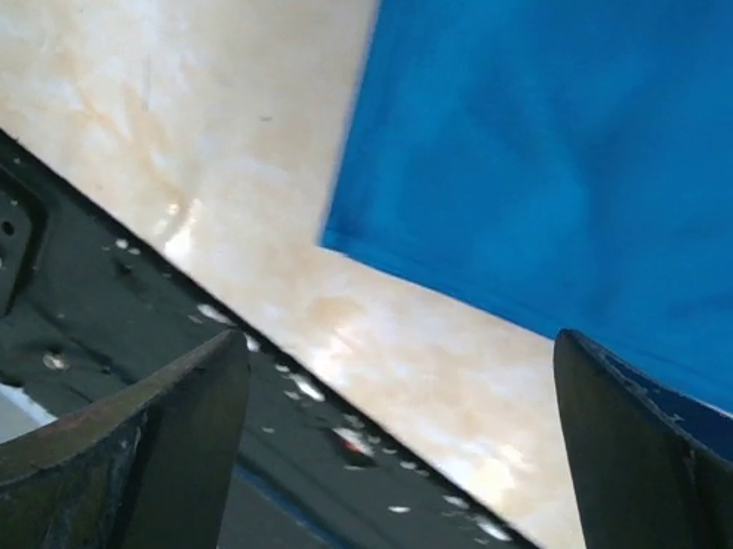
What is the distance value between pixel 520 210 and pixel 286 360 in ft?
0.383

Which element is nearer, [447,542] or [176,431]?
[176,431]

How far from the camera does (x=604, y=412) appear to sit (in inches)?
4.17

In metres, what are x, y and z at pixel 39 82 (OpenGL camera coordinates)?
(-0.126, 0.075, -0.254)

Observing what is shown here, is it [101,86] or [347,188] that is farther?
[101,86]

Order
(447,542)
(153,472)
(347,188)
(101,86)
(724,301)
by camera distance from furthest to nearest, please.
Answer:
1. (447,542)
2. (101,86)
3. (347,188)
4. (724,301)
5. (153,472)

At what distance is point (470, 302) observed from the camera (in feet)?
0.721

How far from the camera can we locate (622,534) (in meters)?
0.098

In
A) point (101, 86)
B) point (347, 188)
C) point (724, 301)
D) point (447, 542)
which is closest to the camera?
point (724, 301)

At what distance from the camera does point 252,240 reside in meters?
0.245

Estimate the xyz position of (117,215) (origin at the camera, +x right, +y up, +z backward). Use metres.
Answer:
(-0.100, 0.024, -0.266)

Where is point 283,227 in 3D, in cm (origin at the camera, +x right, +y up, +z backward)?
(-3.0, 1.8, -23.8)

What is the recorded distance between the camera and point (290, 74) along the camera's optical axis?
21.2 centimetres

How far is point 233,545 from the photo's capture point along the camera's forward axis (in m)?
0.313

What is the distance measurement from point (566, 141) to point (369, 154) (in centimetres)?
6.4

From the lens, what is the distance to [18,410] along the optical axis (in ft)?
1.104

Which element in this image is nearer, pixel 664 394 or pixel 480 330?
pixel 664 394

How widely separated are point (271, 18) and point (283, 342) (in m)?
0.122

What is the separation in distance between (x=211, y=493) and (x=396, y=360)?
128 millimetres

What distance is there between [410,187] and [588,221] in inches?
2.28

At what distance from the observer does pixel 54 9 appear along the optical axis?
0.237 metres

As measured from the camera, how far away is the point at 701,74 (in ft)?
0.537

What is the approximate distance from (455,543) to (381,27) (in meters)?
0.204
